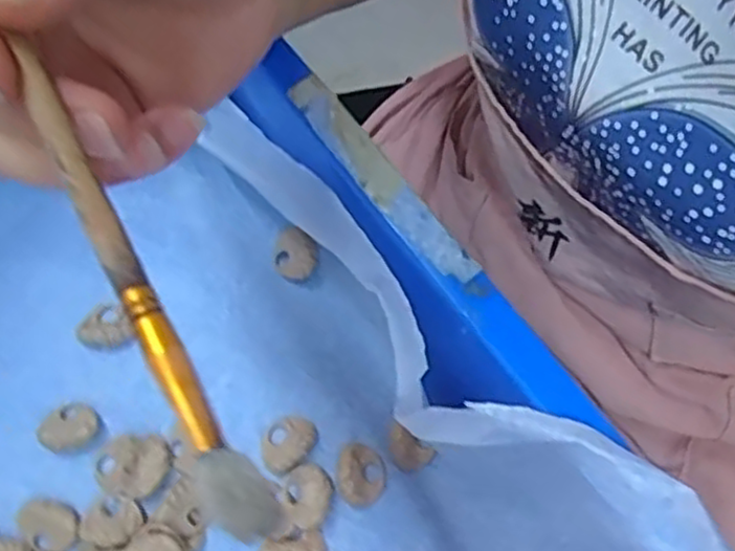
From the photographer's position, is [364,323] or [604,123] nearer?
[604,123]

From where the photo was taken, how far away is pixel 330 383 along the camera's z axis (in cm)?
30.5

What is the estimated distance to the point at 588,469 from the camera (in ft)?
0.724

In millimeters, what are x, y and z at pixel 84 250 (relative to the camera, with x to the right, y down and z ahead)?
(-124, -11, 325)

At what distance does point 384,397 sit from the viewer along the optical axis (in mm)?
301

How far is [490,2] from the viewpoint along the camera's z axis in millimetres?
240

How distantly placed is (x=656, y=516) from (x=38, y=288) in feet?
0.847

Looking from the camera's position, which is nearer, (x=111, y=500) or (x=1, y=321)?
(x=111, y=500)

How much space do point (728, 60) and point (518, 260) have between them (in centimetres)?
21.6

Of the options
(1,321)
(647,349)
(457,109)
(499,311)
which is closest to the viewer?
(499,311)

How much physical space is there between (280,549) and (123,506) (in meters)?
0.063

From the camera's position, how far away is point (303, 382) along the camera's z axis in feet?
1.003

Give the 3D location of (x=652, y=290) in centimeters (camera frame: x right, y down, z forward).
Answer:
(10.8, 0.6, 28.1)

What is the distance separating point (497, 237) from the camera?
16.07 inches

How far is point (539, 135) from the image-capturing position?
26.8 cm

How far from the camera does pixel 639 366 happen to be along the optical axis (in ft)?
1.211

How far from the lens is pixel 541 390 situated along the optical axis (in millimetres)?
230

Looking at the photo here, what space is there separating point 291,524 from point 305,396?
1.98 inches

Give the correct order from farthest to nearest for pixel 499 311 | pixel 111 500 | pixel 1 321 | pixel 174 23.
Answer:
1. pixel 1 321
2. pixel 111 500
3. pixel 499 311
4. pixel 174 23

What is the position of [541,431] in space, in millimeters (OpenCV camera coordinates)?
(51, 46, 219)

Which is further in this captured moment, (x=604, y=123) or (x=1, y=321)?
(x=1, y=321)

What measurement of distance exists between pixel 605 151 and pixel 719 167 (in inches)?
1.49

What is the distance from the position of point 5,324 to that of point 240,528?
0.133 meters
